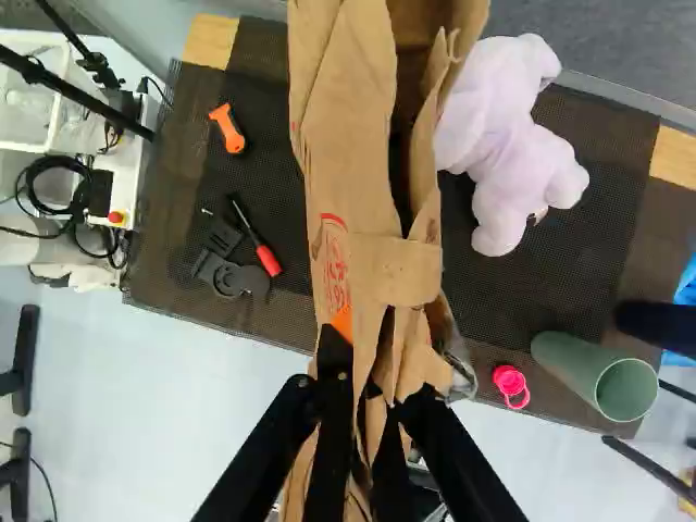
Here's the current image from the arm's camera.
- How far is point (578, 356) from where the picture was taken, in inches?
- 15.2 in
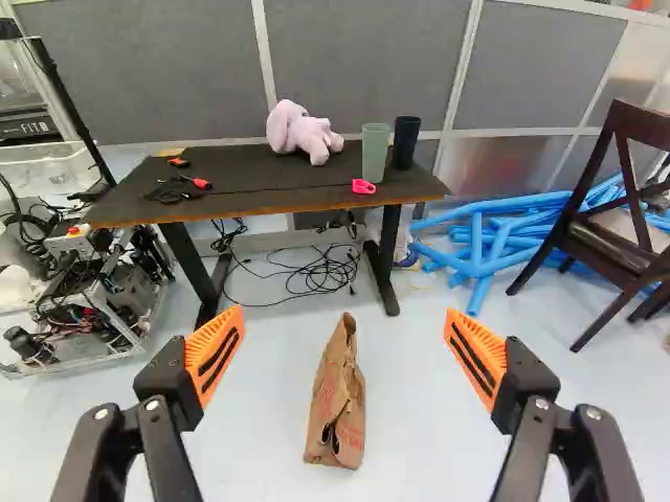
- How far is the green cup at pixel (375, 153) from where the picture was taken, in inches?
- 31.0 in
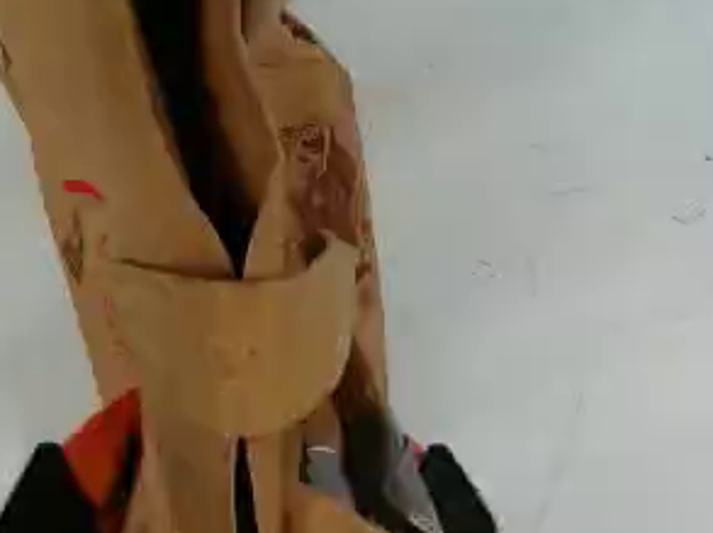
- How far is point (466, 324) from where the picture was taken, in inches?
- 17.1 in
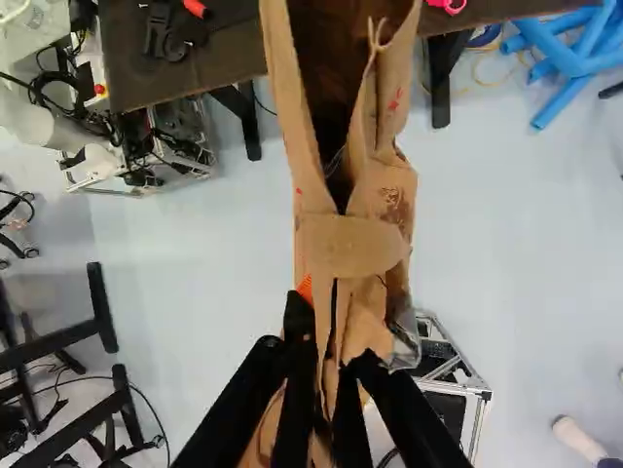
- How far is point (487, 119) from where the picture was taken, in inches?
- 39.5 in
